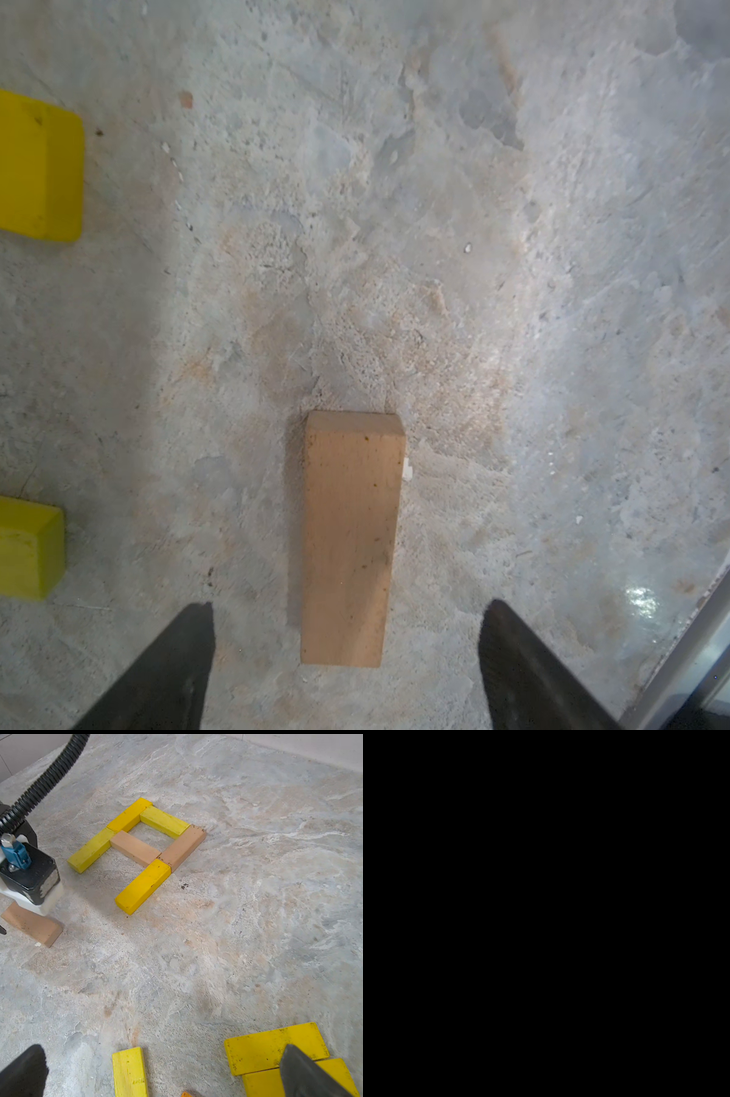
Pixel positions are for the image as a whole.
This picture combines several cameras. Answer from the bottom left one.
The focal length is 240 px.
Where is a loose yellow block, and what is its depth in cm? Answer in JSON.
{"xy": [131, 1080], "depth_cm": 22.9}
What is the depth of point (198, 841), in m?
0.39
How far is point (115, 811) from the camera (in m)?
0.46
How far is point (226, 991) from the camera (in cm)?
27.2
